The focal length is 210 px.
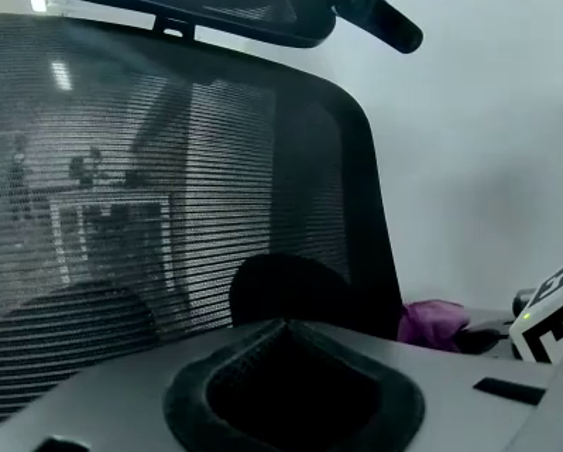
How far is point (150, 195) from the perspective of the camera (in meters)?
0.116

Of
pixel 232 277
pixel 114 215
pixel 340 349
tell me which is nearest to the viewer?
pixel 340 349

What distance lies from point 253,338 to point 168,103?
0.537 ft

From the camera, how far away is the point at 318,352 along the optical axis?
0.264ft

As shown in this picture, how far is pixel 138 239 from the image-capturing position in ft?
0.354

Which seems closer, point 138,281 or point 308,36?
point 138,281

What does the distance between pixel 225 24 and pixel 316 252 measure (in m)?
0.227

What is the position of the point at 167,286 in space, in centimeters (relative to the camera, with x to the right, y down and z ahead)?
(-6.5, 3.4, 11.1)

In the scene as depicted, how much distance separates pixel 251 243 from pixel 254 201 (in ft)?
0.103

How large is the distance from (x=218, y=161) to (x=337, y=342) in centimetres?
13.4

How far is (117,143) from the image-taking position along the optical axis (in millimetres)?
110

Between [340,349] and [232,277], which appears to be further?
[232,277]

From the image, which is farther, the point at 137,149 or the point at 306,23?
the point at 306,23

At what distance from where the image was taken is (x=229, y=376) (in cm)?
7.0

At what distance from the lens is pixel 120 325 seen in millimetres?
92

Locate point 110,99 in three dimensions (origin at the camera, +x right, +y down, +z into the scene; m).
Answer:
(-0.118, -0.086, 0.111)

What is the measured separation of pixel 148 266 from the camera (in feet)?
0.354

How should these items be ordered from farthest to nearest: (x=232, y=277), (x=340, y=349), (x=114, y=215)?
1. (x=232, y=277)
2. (x=114, y=215)
3. (x=340, y=349)

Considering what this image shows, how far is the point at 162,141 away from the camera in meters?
0.127

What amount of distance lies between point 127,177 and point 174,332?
9.5 centimetres

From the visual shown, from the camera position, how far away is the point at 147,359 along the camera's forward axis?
0.216 ft

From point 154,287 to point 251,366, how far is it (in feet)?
0.224

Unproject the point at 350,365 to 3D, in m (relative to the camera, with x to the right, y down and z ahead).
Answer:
(0.025, 0.050, 0.067)
